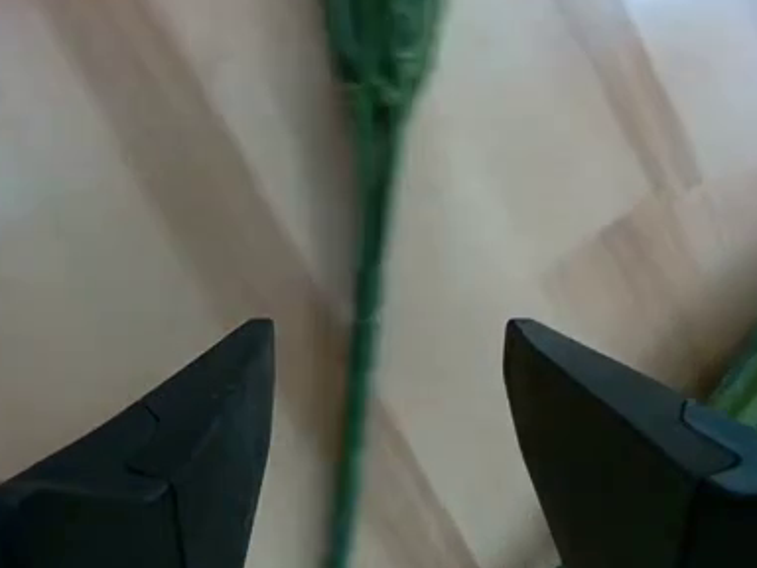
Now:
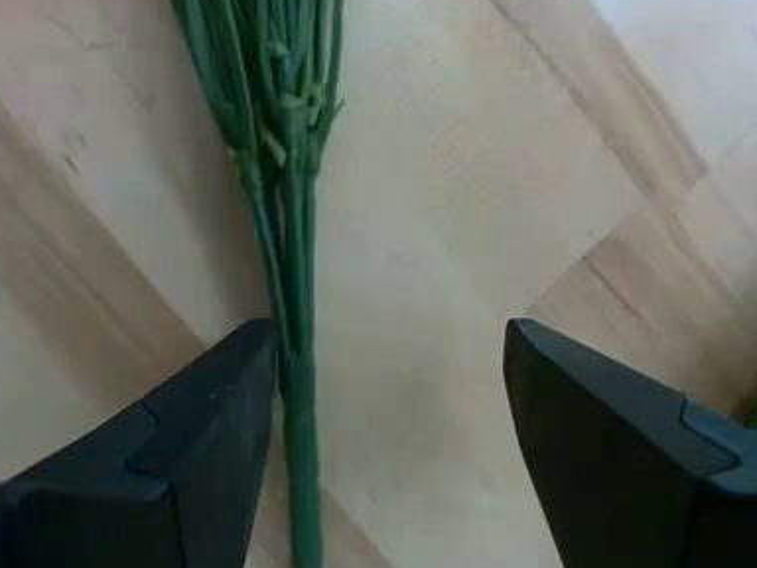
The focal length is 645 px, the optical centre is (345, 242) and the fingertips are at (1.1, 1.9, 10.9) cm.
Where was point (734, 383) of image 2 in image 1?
[702, 351]
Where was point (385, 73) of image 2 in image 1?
[473, 49]
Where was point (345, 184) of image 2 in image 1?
[433, 137]
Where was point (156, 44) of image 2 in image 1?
out of view
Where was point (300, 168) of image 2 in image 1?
[401, 111]
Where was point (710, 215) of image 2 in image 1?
[699, 216]
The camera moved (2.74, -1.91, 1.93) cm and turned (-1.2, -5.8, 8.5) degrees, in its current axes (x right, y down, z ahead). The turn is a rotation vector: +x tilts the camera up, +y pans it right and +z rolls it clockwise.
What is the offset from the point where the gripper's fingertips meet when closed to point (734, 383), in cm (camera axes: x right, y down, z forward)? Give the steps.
Same point in image 1: (702, 351)
Lens distortion: small
Without the rotation = (702, 351) rotated by (1.2, 5.8, -8.5) degrees = (804, 282)
Parallax in y = 282 - 383 = -101 px
Pixels from centre = 282 - 242 = 40 px
Depth = (focal length · move down - pixels from centre · move ahead) / parallax = (645 · (-1.91) - 40 · 1.93) / (-101) = (-1231.95 - 77.2) / (-101) = -1309.15 / (-101) = 13.0 cm
Right of the camera = (x - centre x) · depth / focal length = (734 - 345) · 13.0 / 645 = 7.8 cm
Down from the camera = (y - centre y) · depth / focal length = (383 - 242) · 13.0 / 645 = 2.8 cm
Offset = (right, down, depth) - fingertips = (7.8, 2.8, 13.0) - (1.1, 1.9, 10.9) = (6.7, 0.9, 2.1) cm
Between the fingers? no
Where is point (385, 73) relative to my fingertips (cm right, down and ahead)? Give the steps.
Same point in image 1: (473, 49)
Lens distortion: small
Without the rotation = (473, 49) rotated by (1.2, 5.8, -8.5) degrees = (511, 7)
Parallax in x = 511 - 385 = 126 px
Pixels from centre = 511 - 345 = 166 px
Depth = (focal length · move right - pixels from centre · move ahead) / parallax = (645 · 2.74 - 166 · 1.93) / 126 = (1767.3 - 320.38) / 126 = 1446.92 / 126 = 11.5 cm
Right of the camera = (x - centre x) · depth / focal length = (385 - 345) · 11.5 / 645 = 0.7 cm
Down from the camera = (y - centre y) · depth / focal length = (73 - 242) · 11.5 / 645 = -3.0 cm
Offset = (right, down, depth) - fingertips = (0.7, -3.0, 11.5) - (1.1, 1.9, 10.9) = (-0.4, -4.9, 0.6) cm
Between the fingers? no
